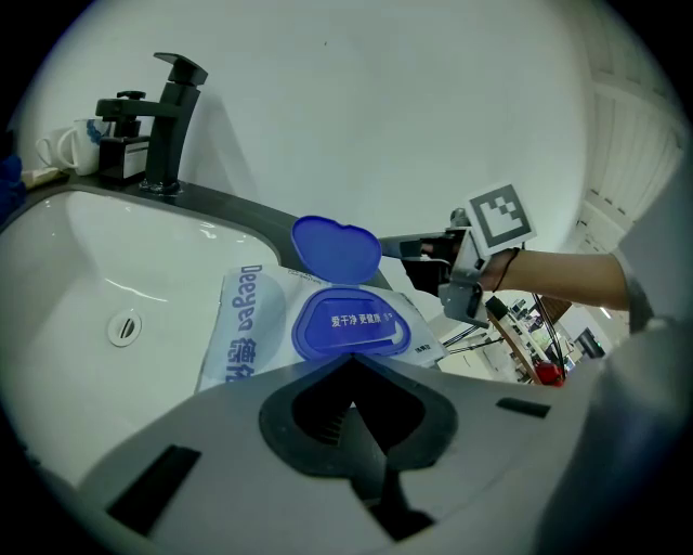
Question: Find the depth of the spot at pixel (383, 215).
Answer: Approximately 37.3 centimeters.

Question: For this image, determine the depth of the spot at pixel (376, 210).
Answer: It's roughly 36.0 centimeters from the lens.

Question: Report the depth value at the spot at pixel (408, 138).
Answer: Roughly 25.7 centimeters.

